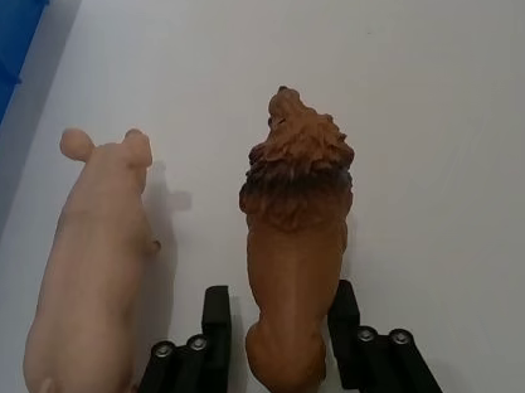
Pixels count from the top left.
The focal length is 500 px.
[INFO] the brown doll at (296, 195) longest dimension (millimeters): 84
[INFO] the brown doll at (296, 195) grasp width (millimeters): 29
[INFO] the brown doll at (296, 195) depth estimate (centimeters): 14
